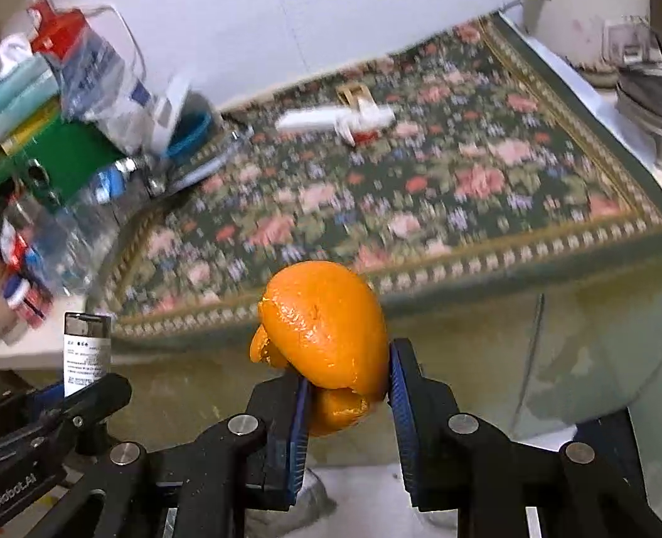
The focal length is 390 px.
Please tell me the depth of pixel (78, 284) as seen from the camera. approximately 524mm
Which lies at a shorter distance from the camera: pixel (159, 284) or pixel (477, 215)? pixel (477, 215)
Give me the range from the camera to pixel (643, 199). approximately 300mm
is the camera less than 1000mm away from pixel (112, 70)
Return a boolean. true
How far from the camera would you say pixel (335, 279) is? approximately 112mm
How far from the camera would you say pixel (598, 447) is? approximately 708mm
